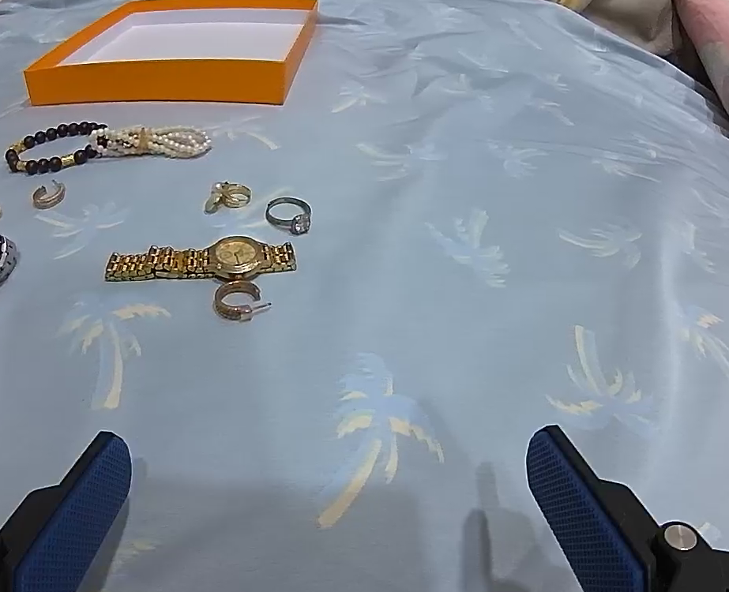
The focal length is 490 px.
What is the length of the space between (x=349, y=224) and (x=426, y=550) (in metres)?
0.145

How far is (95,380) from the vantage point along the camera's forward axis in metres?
0.145

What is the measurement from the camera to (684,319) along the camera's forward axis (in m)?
0.203

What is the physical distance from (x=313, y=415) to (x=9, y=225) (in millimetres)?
182

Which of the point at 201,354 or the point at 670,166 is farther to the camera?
the point at 670,166

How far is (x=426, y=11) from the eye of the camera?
1.481 ft

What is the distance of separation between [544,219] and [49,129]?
0.305 m

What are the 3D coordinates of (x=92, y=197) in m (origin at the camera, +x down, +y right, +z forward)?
(-0.051, -0.137, 0.217)

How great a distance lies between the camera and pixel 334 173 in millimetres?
251

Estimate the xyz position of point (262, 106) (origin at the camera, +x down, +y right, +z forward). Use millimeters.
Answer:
(-127, -67, 305)

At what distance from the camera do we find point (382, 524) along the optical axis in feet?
0.416

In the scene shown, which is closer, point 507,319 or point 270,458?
point 270,458

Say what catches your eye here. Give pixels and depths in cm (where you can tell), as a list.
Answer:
- hoop earring (238, 301)
- stone-set ring (289, 215)
- gold watch (202, 258): 18.9 cm

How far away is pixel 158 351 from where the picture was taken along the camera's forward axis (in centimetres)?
15.8

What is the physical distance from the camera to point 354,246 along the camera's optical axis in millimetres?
210

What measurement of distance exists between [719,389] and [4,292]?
31.6 centimetres

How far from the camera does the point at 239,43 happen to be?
0.392 m

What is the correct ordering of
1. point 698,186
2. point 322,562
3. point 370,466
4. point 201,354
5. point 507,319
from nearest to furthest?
1. point 322,562
2. point 370,466
3. point 201,354
4. point 507,319
5. point 698,186
